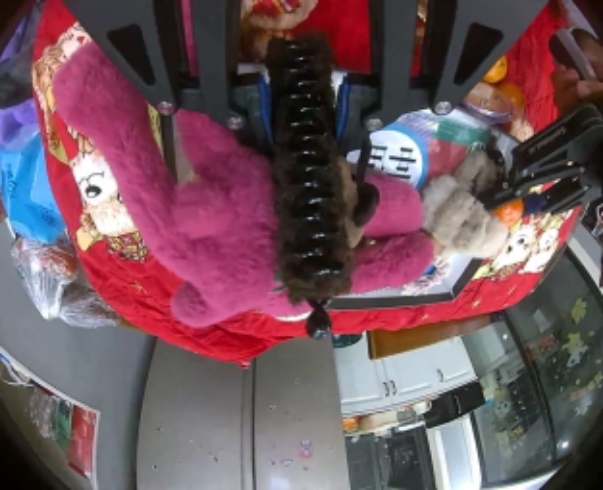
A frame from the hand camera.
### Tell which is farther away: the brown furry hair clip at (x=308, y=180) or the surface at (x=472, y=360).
Probably the surface at (x=472, y=360).

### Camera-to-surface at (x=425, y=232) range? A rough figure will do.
Around 17 centimeters.

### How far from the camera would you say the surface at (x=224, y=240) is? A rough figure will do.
Estimated at 8 centimeters.

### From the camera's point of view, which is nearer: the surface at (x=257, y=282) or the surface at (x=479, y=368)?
The surface at (x=257, y=282), by the look of it.

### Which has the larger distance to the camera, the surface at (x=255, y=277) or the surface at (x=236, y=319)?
the surface at (x=236, y=319)

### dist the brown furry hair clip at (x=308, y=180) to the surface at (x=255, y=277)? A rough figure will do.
Approximately 4 centimeters.

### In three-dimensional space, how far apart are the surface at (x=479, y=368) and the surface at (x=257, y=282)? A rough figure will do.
Best guess: 235 centimeters.

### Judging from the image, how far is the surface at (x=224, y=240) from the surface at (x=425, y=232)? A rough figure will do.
I'd say 15 centimeters.

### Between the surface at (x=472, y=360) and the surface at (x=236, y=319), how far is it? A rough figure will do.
Best guess: 227 centimeters.

